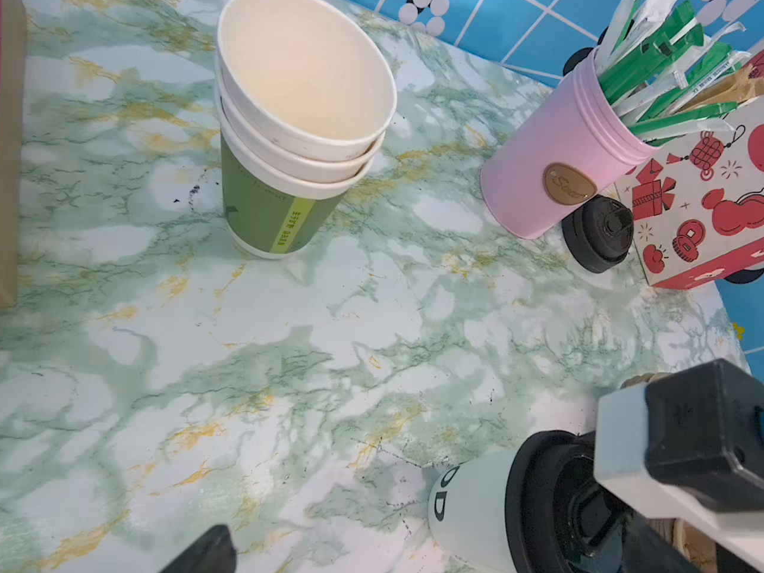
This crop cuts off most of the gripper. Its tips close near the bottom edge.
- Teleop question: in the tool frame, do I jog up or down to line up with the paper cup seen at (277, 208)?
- up
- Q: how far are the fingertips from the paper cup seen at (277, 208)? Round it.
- 20 centimetres
